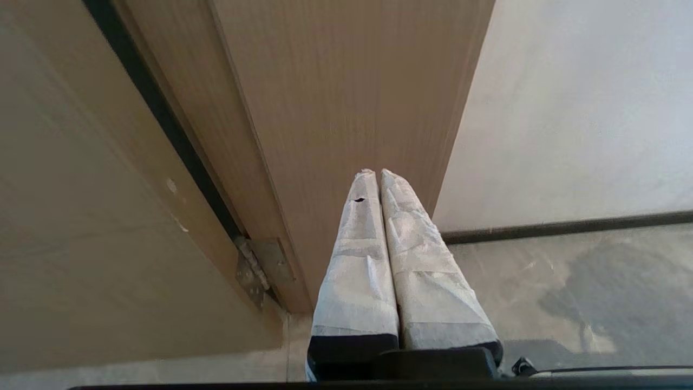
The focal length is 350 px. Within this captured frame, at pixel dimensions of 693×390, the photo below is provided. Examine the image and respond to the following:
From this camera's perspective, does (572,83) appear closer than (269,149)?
No

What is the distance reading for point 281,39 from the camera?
0.247m

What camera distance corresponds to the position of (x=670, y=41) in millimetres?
454

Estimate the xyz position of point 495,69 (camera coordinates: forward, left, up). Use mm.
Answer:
(466, -197, 173)

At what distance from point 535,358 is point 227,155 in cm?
70.4

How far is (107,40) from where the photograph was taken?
240 mm

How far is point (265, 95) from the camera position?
0.283 meters

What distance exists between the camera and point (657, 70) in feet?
1.607

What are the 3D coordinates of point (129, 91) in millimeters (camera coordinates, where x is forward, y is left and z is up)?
(259, 160, 80)

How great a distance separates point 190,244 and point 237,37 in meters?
0.206

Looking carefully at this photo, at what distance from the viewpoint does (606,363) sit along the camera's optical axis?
27.02 inches

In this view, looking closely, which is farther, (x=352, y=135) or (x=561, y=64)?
(x=561, y=64)

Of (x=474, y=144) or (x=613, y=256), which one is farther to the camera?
(x=613, y=256)

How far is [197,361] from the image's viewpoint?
0.703 metres

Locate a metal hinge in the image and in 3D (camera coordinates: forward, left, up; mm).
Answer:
(259, 268), at (553, 136, -108)

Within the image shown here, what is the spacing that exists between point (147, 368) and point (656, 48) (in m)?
0.994

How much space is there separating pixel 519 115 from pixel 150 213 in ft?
1.673

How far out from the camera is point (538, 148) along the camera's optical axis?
0.603 metres
